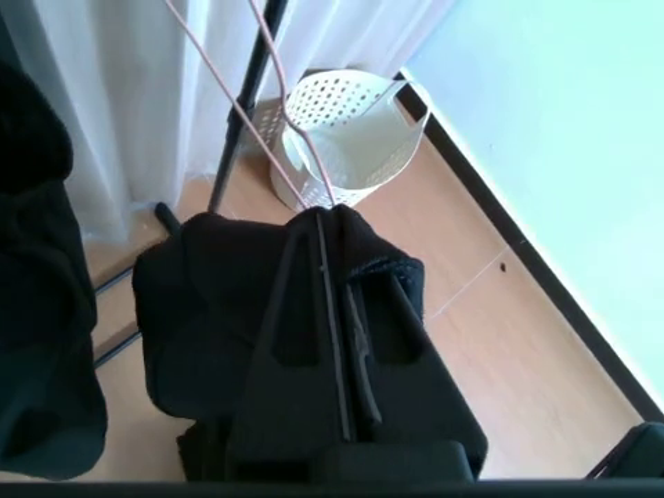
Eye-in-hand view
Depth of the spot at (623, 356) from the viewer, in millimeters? Approx. 1673 mm
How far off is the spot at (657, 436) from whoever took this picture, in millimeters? Approx. 555 mm
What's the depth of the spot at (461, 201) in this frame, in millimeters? Approx. 1766 mm
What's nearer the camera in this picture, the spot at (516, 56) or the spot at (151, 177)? The spot at (151, 177)
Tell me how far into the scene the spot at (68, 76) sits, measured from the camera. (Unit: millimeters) Approx. 586 mm
